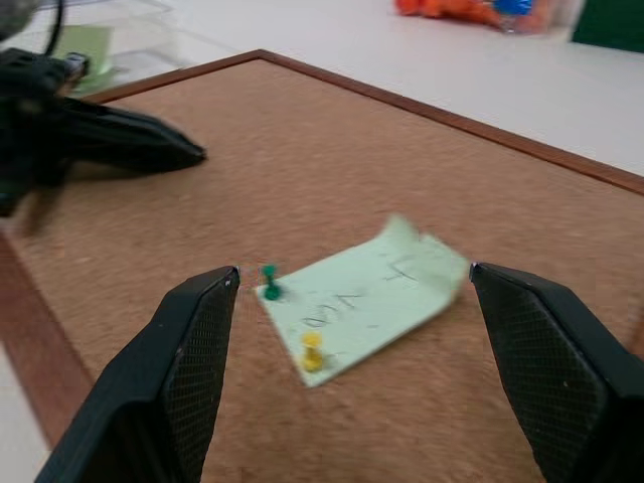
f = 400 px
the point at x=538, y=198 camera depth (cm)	21
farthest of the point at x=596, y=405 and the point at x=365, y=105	point at x=365, y=105
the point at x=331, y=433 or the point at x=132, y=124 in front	point at x=331, y=433
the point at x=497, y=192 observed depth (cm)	21
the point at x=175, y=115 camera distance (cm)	29
